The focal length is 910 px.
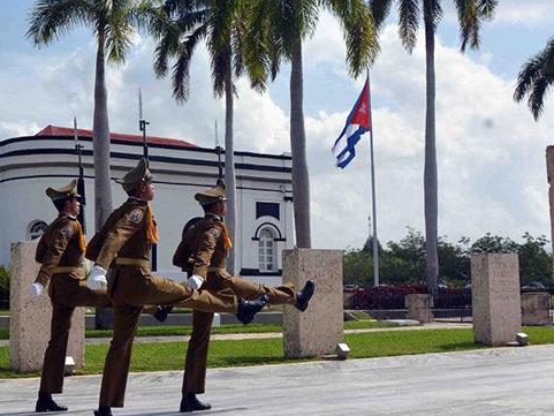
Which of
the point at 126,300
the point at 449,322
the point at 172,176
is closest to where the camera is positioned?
the point at 126,300

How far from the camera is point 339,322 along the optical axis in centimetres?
1492

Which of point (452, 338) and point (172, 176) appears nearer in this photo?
point (452, 338)

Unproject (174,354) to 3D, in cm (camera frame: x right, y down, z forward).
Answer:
(-167, 238, 1483)

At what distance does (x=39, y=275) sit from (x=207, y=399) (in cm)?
234

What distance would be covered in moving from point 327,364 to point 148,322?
42.6ft

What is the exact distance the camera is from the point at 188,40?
3366cm

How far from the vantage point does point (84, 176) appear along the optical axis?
42.4m

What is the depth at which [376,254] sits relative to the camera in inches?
1599

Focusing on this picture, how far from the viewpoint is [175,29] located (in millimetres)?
28482

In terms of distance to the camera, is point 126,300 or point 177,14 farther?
point 177,14

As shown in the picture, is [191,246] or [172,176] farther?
[172,176]

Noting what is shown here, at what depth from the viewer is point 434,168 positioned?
33.8m

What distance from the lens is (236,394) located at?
1012 centimetres

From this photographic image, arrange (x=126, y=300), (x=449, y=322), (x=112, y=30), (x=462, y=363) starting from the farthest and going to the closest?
(x=449, y=322) > (x=112, y=30) > (x=462, y=363) > (x=126, y=300)

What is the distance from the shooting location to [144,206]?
7671mm

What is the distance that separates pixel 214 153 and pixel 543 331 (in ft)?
91.8

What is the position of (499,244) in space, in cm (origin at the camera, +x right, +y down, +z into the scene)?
(1528, 254, 6431)

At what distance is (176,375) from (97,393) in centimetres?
187

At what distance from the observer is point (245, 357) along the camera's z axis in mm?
14306

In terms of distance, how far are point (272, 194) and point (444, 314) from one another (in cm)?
1865

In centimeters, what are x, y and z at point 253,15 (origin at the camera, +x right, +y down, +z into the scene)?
(-64, -530, 2517)

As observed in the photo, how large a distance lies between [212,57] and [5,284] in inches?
427
